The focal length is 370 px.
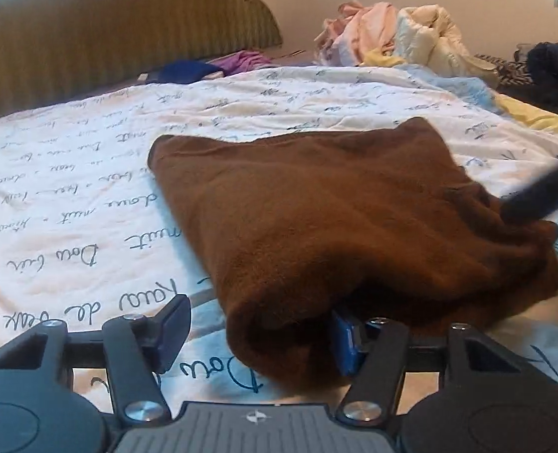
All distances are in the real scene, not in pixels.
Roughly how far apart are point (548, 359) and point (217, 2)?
1.93 m

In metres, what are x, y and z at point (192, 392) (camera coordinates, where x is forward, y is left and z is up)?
(0.147, 0.037, -0.073)

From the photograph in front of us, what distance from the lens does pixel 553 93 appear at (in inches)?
27.31

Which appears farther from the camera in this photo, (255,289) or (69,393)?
(255,289)

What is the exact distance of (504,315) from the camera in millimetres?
166

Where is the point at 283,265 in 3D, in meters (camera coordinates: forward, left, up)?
(0.136, -0.002, -0.014)

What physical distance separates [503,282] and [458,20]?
80.64 inches

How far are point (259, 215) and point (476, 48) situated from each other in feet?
6.78

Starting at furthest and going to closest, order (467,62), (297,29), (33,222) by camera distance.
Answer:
1. (297,29)
2. (467,62)
3. (33,222)

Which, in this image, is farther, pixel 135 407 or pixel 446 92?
pixel 446 92

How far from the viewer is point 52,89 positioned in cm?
101.6

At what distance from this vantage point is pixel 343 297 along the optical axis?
136mm

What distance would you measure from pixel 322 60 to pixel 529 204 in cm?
109.9

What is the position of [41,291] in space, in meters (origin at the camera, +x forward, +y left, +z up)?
(0.205, 0.155, -0.044)

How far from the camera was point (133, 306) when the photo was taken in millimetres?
196

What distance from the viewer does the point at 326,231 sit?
14.4 centimetres

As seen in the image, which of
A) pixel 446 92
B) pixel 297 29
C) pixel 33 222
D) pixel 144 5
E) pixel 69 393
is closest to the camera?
pixel 69 393

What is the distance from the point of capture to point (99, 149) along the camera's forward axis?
440mm

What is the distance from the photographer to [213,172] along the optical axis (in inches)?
9.64

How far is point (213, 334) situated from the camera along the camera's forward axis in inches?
6.95

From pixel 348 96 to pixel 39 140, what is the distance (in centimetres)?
50.4

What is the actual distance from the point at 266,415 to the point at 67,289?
19.8cm

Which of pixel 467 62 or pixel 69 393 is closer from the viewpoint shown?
pixel 69 393
